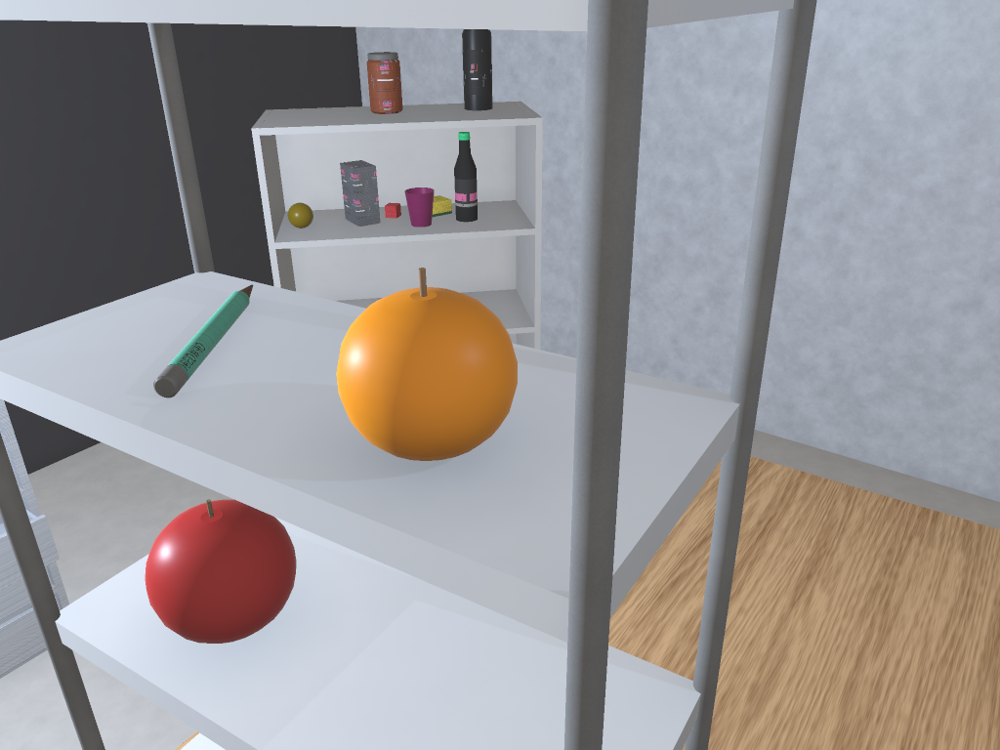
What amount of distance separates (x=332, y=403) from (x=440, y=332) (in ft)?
0.315

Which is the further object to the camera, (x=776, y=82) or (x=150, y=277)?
(x=150, y=277)

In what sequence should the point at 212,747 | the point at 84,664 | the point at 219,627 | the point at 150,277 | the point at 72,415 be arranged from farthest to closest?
the point at 150,277
the point at 84,664
the point at 212,747
the point at 219,627
the point at 72,415

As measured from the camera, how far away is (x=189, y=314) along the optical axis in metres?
0.448

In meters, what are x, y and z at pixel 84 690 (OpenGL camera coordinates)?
(-0.262, -0.199, -0.507)

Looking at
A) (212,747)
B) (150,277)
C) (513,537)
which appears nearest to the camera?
(513,537)

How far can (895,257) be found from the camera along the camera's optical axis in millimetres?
2372

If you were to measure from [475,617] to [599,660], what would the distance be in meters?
0.248

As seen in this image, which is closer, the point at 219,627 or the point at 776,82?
the point at 776,82

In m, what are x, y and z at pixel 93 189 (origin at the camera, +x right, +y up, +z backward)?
(-1.312, 0.597, -2.592)

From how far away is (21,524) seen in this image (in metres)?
0.445

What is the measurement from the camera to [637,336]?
9.886 ft

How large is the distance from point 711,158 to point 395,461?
2.508 meters

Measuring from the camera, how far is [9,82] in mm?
2319

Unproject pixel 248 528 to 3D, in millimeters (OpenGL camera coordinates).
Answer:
(-138, -84, -439)

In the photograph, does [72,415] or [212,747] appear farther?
[212,747]

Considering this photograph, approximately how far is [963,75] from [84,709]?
7.869ft

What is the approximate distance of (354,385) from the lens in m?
0.281

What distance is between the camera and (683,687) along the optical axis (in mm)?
426

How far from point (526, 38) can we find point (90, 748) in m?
2.745

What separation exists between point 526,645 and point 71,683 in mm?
285

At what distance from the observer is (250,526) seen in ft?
1.447

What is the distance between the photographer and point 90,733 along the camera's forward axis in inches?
20.33
